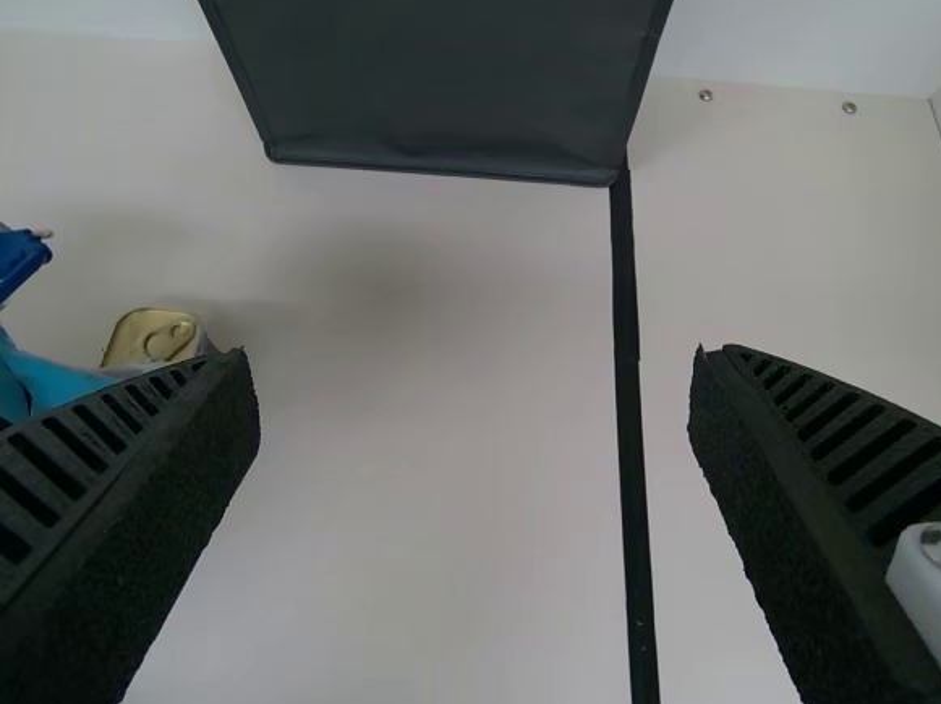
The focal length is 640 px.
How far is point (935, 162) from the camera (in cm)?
58.1
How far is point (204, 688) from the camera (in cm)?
36.8
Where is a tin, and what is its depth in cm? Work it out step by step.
Location: (154, 337)
Edge pixels: (111, 338), (203, 335)
Size in the image = √((203 - 111)² + (338 - 335)²) = 92 px
True size ≈ 5.8 cm
Depth = focal length × true size / size in the image = 640 × 5.8 / 92 = 40.3 cm
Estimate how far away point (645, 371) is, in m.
0.473
